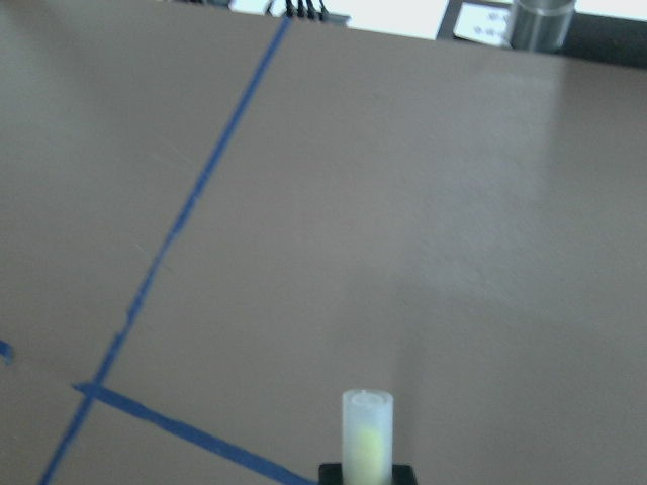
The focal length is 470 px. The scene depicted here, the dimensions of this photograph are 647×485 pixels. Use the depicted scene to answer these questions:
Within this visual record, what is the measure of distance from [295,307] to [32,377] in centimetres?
21.1

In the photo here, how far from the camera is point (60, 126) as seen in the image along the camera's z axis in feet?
1.525

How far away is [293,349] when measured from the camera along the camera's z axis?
34.1cm

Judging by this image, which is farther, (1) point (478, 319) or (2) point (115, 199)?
(2) point (115, 199)

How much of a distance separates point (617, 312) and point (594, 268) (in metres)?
0.034

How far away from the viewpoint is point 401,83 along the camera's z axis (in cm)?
42.7

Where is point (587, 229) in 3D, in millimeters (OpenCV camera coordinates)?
(196, -8, 347)

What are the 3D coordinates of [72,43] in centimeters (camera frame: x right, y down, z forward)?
(-27.7, -21.7, 51.2)

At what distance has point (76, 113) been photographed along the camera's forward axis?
0.469 m

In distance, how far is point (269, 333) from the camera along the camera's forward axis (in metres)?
0.348

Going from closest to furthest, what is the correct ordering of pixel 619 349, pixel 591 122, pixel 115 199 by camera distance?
pixel 619 349, pixel 591 122, pixel 115 199

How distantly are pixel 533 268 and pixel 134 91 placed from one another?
40.4 centimetres

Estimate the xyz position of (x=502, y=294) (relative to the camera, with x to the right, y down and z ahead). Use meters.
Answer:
(0.128, 0.039, 0.336)

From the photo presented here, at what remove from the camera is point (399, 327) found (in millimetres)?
337

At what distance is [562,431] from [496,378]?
0.049m

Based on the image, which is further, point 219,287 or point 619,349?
point 219,287

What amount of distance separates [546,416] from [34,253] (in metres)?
0.423

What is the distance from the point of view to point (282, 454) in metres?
0.313

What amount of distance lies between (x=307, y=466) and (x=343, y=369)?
0.219 feet

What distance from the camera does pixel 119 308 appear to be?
37.4 cm

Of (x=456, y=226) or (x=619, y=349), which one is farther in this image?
(x=456, y=226)

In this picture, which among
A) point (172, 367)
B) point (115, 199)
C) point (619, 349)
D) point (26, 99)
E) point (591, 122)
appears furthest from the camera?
point (26, 99)

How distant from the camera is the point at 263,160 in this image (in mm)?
414
